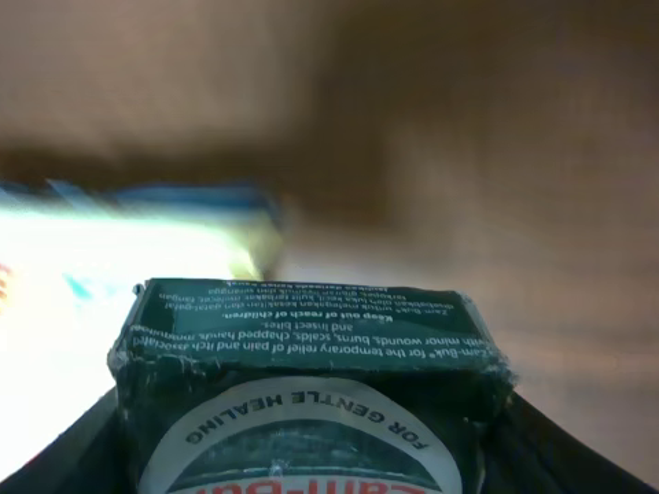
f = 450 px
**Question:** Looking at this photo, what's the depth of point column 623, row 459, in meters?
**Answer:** 0.185 meters.

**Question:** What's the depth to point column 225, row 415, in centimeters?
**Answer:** 6.5 centimeters.

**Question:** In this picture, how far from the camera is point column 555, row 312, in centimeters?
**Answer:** 18.0 centimeters.

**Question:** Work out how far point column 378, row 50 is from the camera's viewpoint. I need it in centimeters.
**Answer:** 17.2 centimeters.

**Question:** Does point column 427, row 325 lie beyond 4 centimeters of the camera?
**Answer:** Yes.

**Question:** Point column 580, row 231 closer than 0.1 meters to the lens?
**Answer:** No.

